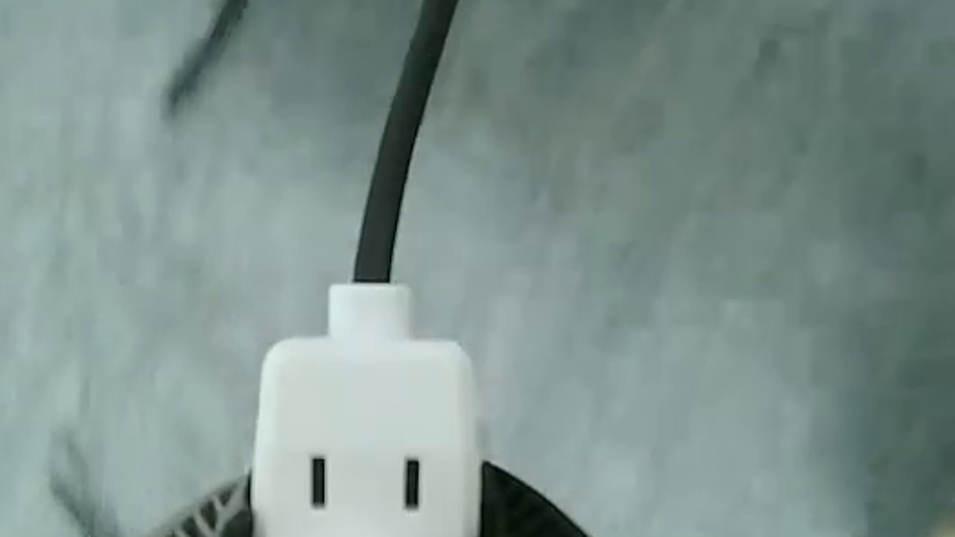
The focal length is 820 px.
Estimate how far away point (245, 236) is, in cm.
24.3
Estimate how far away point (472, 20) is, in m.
0.213
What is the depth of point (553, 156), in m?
0.218
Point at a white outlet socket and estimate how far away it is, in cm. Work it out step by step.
Location: (366, 530)
Endpoints: (251, 497), (480, 502)
Span in the image = sqrt((480 - 251)**2 + (502 - 497)**2) = 229 px
Actual span ~ 3.3 cm
Distance from the camera = focal length * actual span / span in the image = 820 * 3.3 / 229 = 11.8 cm
